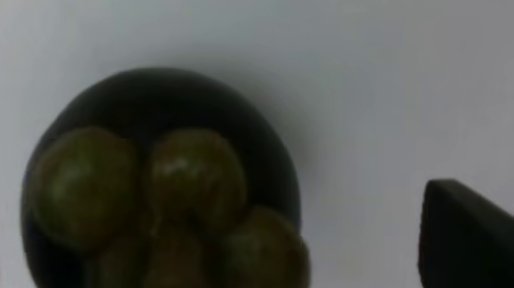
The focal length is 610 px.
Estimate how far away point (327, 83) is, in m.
0.170
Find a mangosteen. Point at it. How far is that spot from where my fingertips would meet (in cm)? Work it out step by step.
Where the fingertips would meet: pixel (211, 218), depth ~ 12.0 cm
Mangosteen: pixel (162, 190), depth ~ 11.8 cm
Ahead = object depth - fingertip depth = 11.8 - 12.0 = -0.2 cm
Right of the fingertips ~ -0.9 cm
Down from the fingertips ~ -0.6 cm
Distance = sqrt(ahead**2 + right**2 + down**2) = sqrt((-0.2)**2 + (-0.9)**2 + (-0.6)**2) = 1.1 cm
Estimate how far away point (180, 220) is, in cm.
11.9
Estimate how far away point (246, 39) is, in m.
0.168
